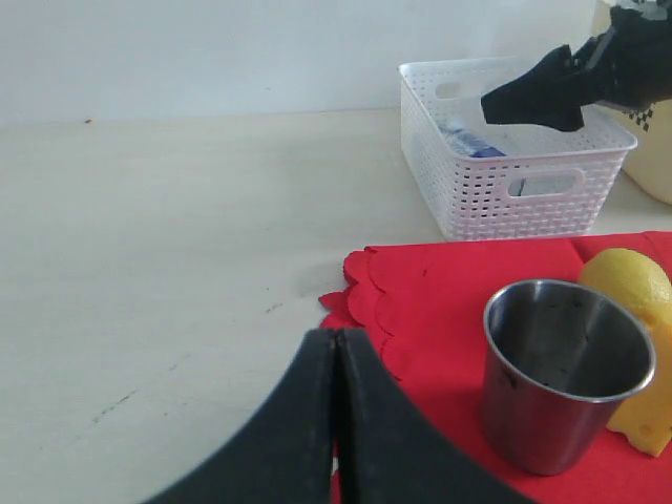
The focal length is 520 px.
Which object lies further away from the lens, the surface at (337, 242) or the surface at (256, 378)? The surface at (337, 242)
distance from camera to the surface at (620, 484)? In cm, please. About 27.2 cm
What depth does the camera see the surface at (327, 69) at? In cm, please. About 63.8 cm
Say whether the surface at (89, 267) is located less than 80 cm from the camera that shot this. Yes
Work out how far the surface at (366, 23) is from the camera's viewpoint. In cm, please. About 60.8 cm
